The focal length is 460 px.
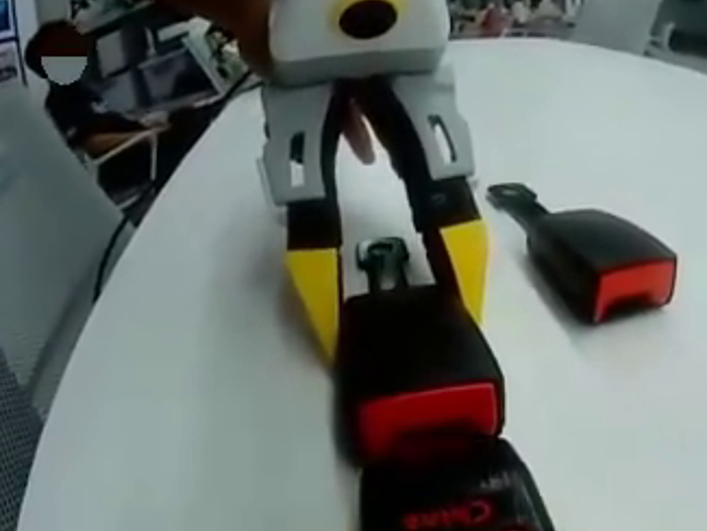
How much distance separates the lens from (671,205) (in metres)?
0.281

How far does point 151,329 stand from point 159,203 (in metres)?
0.241

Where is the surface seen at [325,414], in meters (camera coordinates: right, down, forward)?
(-0.012, 0.057, 0.174)

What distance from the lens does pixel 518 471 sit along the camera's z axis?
10.9cm

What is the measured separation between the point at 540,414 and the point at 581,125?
41.5 centimetres

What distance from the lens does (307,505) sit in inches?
5.49

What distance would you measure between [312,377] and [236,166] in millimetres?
364

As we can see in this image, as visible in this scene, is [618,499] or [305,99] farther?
[305,99]

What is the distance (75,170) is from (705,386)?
18.39 inches

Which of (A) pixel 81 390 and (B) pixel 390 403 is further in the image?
(A) pixel 81 390

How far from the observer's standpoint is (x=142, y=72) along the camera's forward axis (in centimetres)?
200.7

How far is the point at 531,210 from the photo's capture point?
0.275m

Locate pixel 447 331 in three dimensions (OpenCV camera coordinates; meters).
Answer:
(0.033, 0.023, 0.159)

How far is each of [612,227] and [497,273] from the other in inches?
2.59

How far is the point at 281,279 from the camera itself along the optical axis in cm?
27.0

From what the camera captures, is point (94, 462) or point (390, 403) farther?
point (94, 462)

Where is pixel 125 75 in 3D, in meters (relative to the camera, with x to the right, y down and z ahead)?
(-1.208, -1.013, 2.033)

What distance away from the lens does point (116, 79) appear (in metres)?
2.043

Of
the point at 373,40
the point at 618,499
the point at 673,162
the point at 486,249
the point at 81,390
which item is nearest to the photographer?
the point at 618,499

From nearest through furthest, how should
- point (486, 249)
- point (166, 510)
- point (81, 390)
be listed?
point (166, 510) → point (486, 249) → point (81, 390)

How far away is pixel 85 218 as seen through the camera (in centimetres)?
35.3

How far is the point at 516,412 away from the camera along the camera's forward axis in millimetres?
155

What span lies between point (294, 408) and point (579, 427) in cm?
11.1
